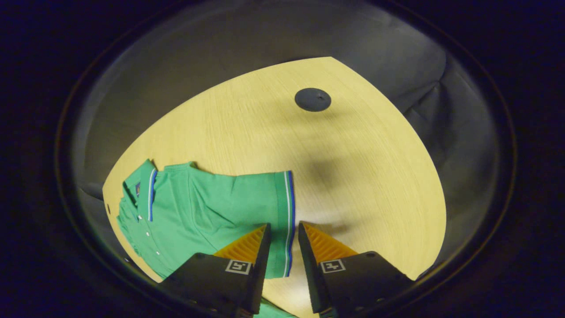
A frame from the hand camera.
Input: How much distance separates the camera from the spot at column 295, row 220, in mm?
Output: 145 millimetres
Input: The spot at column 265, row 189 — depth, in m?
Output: 0.155 metres
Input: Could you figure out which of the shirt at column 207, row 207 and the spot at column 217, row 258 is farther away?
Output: The shirt at column 207, row 207
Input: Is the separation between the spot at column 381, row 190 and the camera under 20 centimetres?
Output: Yes
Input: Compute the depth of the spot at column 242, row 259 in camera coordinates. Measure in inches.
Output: 3.0 inches
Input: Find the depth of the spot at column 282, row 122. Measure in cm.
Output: 18.5 centimetres
